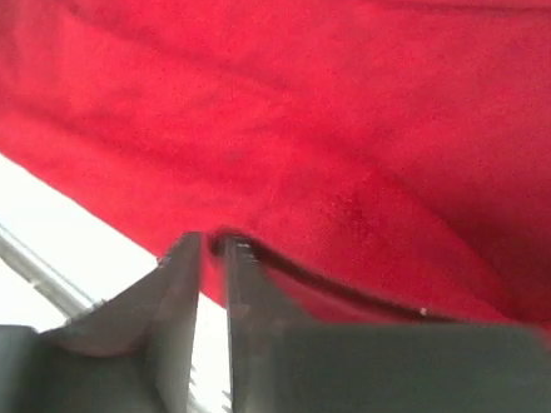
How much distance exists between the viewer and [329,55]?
173mm

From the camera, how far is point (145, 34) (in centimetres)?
21.1

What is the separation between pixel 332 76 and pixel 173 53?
7.4 centimetres

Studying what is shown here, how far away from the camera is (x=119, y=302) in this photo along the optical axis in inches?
3.62

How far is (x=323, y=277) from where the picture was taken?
0.189 meters

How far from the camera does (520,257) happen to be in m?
0.162

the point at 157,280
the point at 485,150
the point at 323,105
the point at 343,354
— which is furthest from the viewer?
the point at 323,105

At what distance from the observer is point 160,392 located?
0.248 feet

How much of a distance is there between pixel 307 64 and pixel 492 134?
6.6cm

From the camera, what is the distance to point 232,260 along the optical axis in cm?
12.2

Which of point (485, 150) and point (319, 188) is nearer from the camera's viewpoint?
point (485, 150)

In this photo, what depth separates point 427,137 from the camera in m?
0.164

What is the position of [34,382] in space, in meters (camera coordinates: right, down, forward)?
(-0.018, 0.013, 0.036)

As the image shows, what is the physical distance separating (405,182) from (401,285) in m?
0.037

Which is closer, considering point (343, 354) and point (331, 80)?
point (343, 354)

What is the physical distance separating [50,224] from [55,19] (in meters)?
0.112

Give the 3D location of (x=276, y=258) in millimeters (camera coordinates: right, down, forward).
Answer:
(0, 21, 197)

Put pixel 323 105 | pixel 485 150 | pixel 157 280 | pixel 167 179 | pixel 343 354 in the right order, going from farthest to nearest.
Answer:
pixel 167 179 > pixel 323 105 > pixel 485 150 > pixel 157 280 > pixel 343 354

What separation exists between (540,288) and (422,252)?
3.6 centimetres

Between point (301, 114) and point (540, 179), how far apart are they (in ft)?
0.266

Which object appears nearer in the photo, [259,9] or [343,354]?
[343,354]

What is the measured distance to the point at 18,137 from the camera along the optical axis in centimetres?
26.5

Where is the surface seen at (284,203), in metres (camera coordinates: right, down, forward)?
(0.003, -0.001, 0.195)
